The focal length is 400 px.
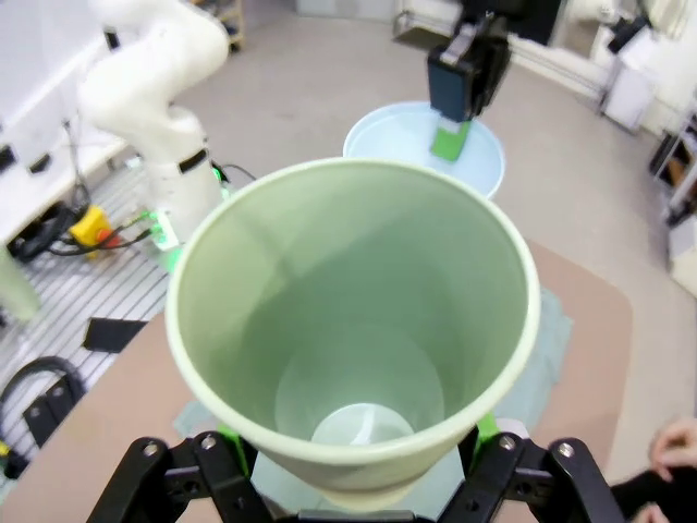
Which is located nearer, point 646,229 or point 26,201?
point 26,201

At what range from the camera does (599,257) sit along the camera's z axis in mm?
1775

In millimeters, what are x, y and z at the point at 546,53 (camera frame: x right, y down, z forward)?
(1782, -2004, 2962)

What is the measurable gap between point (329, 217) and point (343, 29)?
12.723ft

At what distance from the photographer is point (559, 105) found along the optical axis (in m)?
2.759

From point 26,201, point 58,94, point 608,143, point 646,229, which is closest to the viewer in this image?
point 58,94

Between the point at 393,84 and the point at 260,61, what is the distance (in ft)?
3.477

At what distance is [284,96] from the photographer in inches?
95.52

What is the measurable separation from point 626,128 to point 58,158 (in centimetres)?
385.9

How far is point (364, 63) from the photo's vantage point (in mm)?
2805

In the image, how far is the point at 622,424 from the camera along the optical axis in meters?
1.254

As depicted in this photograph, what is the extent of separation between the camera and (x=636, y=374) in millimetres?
1384

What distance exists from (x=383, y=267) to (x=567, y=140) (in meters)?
2.910

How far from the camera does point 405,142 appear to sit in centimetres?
30.5

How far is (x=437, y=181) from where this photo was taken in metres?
0.107

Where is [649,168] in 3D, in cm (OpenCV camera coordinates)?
(231.9, -80.3, 240.3)

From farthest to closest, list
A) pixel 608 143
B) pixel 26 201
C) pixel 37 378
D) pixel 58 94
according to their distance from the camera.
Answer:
pixel 608 143 > pixel 26 201 > pixel 58 94 > pixel 37 378

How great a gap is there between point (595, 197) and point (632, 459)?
5.051 ft

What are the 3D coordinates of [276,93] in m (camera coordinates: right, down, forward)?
(-0.517, -1.193, 2.439)

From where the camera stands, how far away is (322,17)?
136.23 inches

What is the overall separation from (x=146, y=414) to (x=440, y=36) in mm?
4073

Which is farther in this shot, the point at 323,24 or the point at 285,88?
the point at 323,24

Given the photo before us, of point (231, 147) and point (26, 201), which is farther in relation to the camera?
point (231, 147)
